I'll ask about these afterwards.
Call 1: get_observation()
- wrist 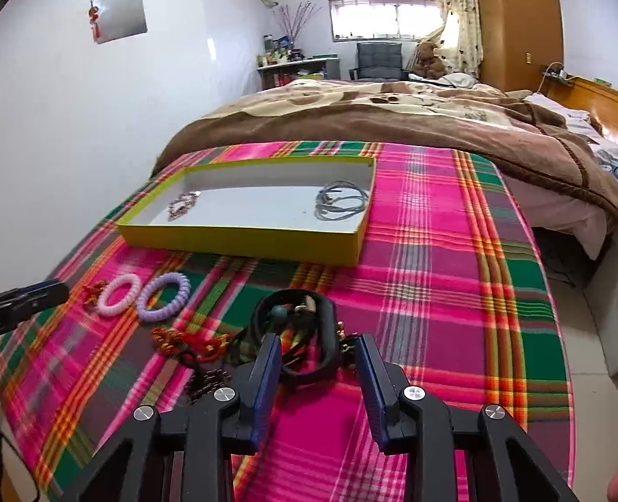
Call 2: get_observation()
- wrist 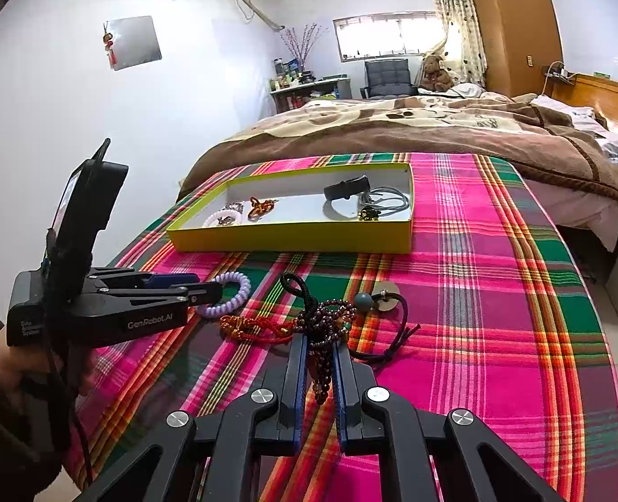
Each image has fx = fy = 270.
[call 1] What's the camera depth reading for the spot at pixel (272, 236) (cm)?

20.9

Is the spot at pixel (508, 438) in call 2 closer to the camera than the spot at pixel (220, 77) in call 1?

Yes

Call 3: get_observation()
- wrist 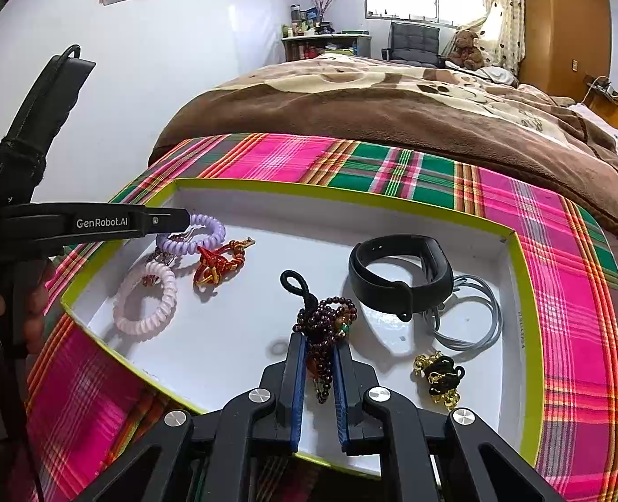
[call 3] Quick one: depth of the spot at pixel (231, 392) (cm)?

12.0

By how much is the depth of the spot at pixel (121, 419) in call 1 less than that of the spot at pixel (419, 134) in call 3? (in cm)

40.6

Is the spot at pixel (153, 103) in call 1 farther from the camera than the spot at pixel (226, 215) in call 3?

Yes

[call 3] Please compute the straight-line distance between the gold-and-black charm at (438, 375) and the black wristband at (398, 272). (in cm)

7.4

